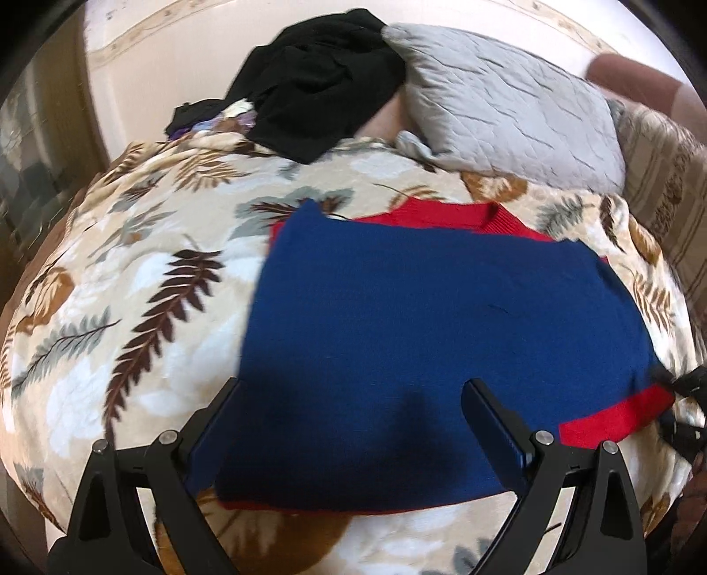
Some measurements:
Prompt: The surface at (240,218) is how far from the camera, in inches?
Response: Approximately 11.4 in.

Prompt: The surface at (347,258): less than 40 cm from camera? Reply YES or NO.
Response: YES

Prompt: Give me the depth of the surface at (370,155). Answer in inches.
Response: The camera is 16.7 in from the surface at (370,155).

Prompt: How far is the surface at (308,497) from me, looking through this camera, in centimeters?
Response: Depth: 11.4 cm.

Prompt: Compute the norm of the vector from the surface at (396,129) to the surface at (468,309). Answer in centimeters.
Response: ~46.5 cm

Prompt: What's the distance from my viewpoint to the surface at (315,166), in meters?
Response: The depth is 0.392 m.

